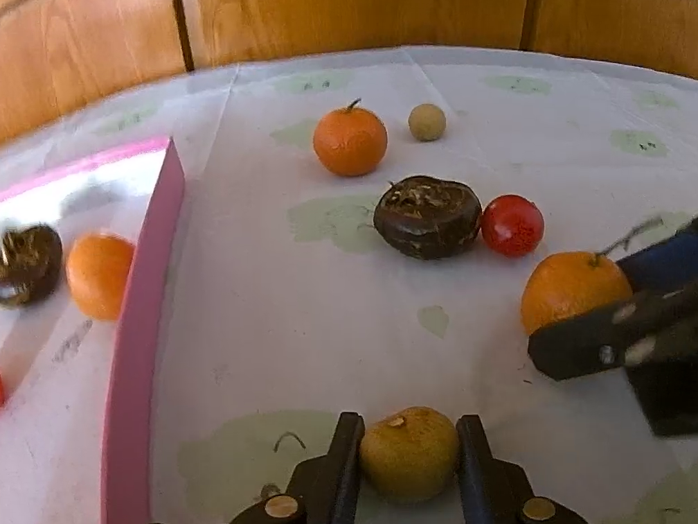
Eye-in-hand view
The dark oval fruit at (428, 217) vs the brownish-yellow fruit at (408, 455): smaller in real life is the brownish-yellow fruit.
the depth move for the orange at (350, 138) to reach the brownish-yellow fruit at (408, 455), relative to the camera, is closer
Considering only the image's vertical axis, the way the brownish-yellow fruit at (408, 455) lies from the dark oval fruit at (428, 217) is down.
